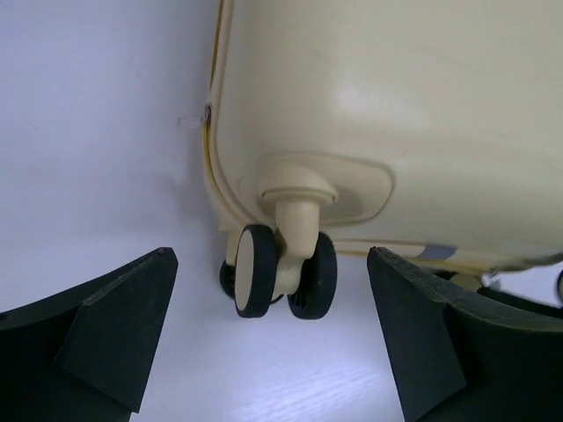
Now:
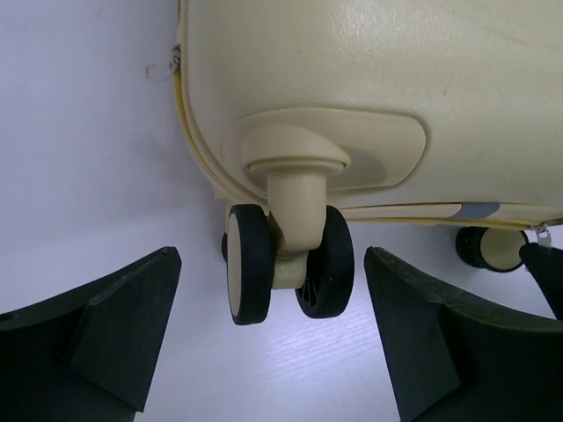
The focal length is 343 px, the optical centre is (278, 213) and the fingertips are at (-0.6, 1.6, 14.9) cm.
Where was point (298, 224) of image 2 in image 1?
[298, 237]
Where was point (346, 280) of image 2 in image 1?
[329, 292]
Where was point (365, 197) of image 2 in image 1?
[344, 229]
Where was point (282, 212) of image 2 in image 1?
[287, 228]
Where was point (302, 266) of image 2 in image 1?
[297, 274]
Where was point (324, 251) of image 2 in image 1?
[315, 262]
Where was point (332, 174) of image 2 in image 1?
[323, 205]
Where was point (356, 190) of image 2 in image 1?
[339, 222]
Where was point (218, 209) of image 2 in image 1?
[220, 241]
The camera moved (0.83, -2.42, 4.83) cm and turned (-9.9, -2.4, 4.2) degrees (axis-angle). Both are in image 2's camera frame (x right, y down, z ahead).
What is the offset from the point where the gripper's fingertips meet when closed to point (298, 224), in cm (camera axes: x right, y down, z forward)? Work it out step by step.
Same point in image 1: (298, 237)
Lens distortion: small
Without the rotation = (298, 237) rotated by (9.9, 2.4, -4.2) degrees = (312, 176)
Shift in y = 176 - 224 = -48 px
Pixels from centre = 176 - 213 = -37 px
Depth = (focal length * move down - pixels from centre * move ahead) / shift = (343 * (-2.42) - (-37) * 4.83) / (-48) = (-830.06 - (-178.71)) / (-48) = -651.35 / (-48) = 13.6 cm
Right of the camera = (x - centre x) * depth / focal length = (298 - 278) * 13.6 / 343 = 0.8 cm
Down from the camera = (y - centre y) * depth / focal length = (224 - 213) * 13.6 / 343 = 0.4 cm
Offset = (right, down, depth) - fingertips = (0.8, 0.4, 13.6) - (-0.6, 1.6, 14.9) = (1.4, -1.2, -1.3) cm
Would closing now pinch that exact spot? maybe
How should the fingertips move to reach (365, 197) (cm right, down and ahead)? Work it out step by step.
Same point in image 1: (344, 229)
Lens distortion: small
Without the rotation = (344, 229) rotated by (9.9, 2.4, -4.2) degrees = (358, 164)
Shift in y = 164 - 197 = -33 px
Pixels from centre = 164 - 213 = -49 px
Depth = (focal length * move down - pixels from centre * move ahead) / shift = (343 * (-2.42) - (-49) * 4.83) / (-33) = (-830.06 - (-236.67)) / (-33) = -593.39 / (-33) = 18.0 cm
Right of the camera = (x - centre x) * depth / focal length = (365 - 278) * 18.0 / 343 = 4.6 cm
Down from the camera = (y - centre y) * depth / focal length = (197 - 213) * 18.0 / 343 = -0.8 cm
Offset = (right, down, depth) - fingertips = (4.6, -0.8, 18.0) - (-0.6, 1.6, 14.9) = (5.2, -2.4, 3.1) cm
Would closing now pinch that exact spot? no
